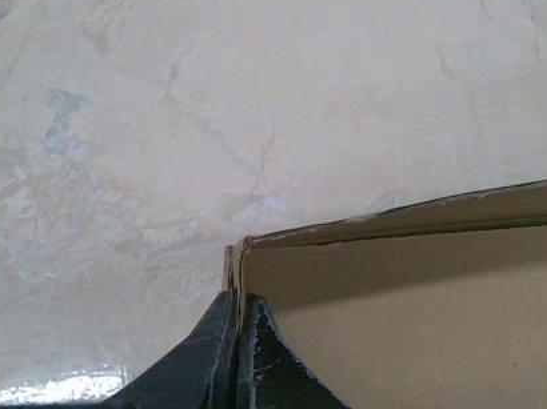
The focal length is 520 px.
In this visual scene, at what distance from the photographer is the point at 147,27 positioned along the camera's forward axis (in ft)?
1.383

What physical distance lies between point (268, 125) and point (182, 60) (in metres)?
0.088

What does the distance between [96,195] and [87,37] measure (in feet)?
0.449

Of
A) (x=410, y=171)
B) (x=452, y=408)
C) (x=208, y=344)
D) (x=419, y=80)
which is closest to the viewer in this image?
(x=208, y=344)

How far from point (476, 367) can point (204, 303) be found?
0.189 m

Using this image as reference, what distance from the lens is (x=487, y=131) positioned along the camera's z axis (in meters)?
0.412

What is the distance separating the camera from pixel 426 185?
1.271 ft

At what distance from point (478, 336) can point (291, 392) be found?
13.8cm

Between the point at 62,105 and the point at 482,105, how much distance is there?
32.7cm

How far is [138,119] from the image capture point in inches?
15.25

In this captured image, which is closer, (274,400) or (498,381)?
(274,400)

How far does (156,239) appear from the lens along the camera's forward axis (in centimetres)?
35.2

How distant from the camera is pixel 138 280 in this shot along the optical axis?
340mm

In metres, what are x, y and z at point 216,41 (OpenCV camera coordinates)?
(-0.046, -0.130, 0.422)

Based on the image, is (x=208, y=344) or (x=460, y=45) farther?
(x=460, y=45)

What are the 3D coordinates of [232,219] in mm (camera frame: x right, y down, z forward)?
(-28, 10, 363)

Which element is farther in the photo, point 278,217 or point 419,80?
point 419,80

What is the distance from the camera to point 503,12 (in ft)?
1.521

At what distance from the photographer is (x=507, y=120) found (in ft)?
1.373

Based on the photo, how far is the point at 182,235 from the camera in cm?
35.5

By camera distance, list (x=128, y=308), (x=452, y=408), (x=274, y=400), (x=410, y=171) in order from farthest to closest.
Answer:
(x=410, y=171)
(x=128, y=308)
(x=452, y=408)
(x=274, y=400)

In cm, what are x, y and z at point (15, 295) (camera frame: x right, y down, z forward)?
(-16.5, 5.8, 32.8)

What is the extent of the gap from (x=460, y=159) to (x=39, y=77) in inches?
12.84
